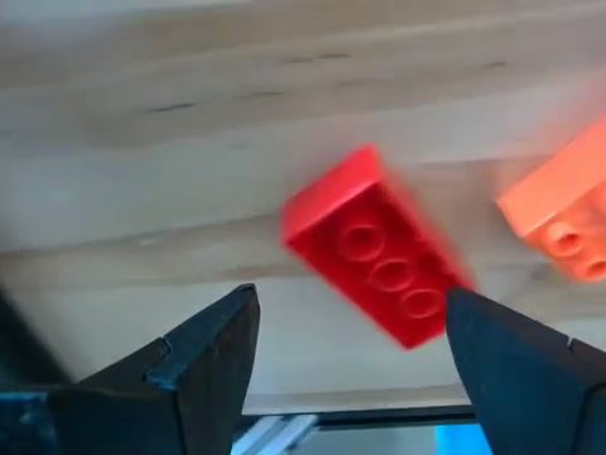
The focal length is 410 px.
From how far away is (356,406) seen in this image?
20.9 centimetres

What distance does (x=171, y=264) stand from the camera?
15.1 centimetres

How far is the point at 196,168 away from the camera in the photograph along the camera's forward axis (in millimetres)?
125

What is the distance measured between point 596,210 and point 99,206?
14.8 cm

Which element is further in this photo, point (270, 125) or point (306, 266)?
point (306, 266)

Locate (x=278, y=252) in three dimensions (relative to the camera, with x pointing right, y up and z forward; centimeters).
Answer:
(-0.8, -0.9, 14.4)

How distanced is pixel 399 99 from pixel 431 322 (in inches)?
2.80

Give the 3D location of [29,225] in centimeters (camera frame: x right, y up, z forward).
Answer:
(-9.3, 0.1, 14.1)

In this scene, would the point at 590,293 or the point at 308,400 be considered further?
the point at 308,400

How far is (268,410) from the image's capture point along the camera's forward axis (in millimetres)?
206

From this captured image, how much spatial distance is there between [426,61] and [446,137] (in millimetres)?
23

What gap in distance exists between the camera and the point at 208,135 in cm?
11.8

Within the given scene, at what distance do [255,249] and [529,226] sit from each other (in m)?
0.087

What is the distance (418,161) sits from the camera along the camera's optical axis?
0.394ft

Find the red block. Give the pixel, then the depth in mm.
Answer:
[376,247], 112 mm

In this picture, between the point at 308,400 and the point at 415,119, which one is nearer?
the point at 415,119

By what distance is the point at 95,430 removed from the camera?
0.041 metres

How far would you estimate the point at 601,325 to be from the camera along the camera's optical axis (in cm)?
16.3
